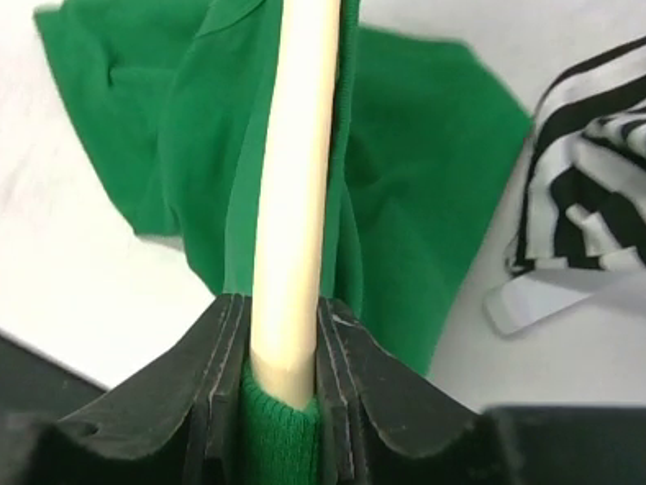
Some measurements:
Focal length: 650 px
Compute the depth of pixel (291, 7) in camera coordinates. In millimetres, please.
roughly 127 millimetres
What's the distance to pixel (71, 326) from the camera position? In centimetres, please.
roughly 45 centimetres
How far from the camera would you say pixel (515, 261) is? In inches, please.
roughly 16 inches
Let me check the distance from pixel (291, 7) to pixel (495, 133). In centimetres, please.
roughly 32 centimetres
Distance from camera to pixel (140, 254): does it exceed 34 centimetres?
yes
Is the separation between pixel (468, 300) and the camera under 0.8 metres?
yes
